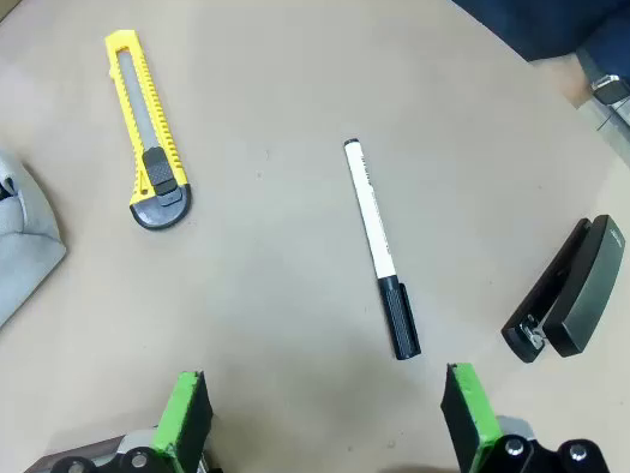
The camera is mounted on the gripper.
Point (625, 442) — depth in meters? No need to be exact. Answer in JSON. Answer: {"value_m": 0.27}
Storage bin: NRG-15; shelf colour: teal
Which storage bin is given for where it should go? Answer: The storage bin given is NRG-15.
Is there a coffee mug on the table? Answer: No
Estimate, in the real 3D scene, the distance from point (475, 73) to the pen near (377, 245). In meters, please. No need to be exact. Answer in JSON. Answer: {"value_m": 0.16}
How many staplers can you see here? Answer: Just one
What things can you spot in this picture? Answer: I can see a yellow box cutter, a white marker with a black cap, a dark stapler, some grey fabric, dark blue clothing and the gripper's green-and-black fingers on a beige surface.
